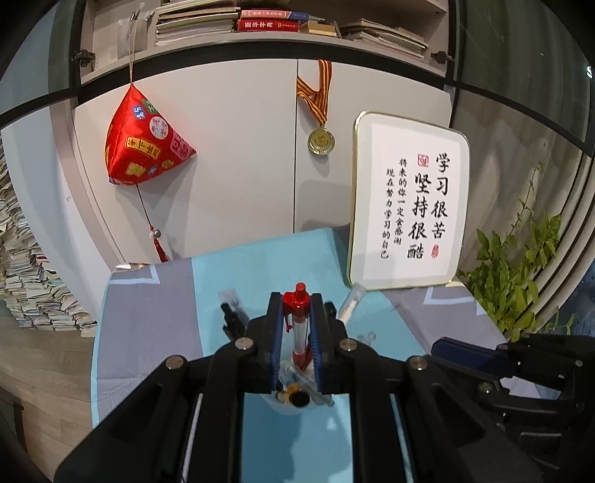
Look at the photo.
viewer distance to the spot at pixel (225,236) (metres) ... 0.60
the spot at pixel (265,346) or the spot at pixel (156,325) nearer camera ... spot at pixel (265,346)
real distance the spot at pixel (359,266) to the spot at pixel (136,127) (metres) ... 0.41
3D dist the spot at pixel (173,162) to the spot at pixel (265,346) (metres) ... 0.43
depth of the spot at pixel (359,266) (metres) ... 0.30
real distance the spot at pixel (225,236) to the spot at pixel (156,325) (metres) ... 0.37
the spot at pixel (173,162)-the spot at pixel (136,127) closer to camera ... spot at pixel (136,127)
